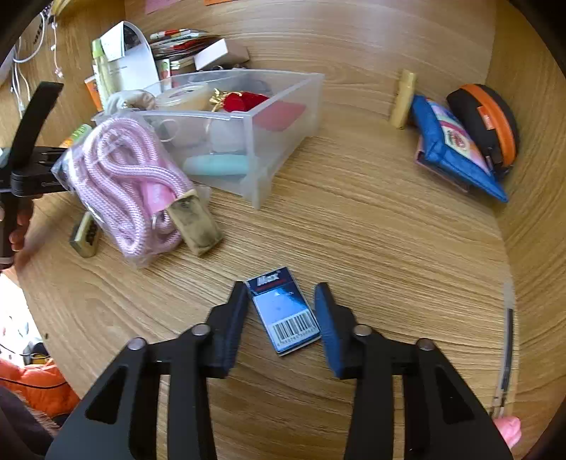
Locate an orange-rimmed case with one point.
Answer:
(492,120)

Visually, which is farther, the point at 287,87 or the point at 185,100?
the point at 287,87

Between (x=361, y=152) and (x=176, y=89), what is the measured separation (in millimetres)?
245

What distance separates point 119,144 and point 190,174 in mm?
77

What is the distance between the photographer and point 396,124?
286 millimetres

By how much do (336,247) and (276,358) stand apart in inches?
3.37

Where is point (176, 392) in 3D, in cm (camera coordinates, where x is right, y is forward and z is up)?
(-3.0, 4.6, -4.6)

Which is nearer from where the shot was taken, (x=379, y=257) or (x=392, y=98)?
(x=379, y=257)

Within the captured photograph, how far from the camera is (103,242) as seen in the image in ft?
0.49

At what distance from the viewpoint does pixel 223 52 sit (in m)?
0.26

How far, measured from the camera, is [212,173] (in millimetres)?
170

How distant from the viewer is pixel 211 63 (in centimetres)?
27.7

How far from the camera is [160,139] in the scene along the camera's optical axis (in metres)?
0.16

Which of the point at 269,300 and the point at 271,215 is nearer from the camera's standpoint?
the point at 269,300

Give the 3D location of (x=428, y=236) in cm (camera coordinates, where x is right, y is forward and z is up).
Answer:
(13.0, 15.8, -0.1)

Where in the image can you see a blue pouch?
[456,148]

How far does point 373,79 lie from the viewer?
0.28 m

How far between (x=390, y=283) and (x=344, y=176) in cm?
11.4

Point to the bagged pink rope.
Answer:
(127,187)

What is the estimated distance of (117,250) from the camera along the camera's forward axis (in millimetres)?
146

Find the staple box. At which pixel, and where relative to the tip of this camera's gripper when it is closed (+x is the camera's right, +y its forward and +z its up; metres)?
(283, 311), offset (0.001, -0.012, -0.006)
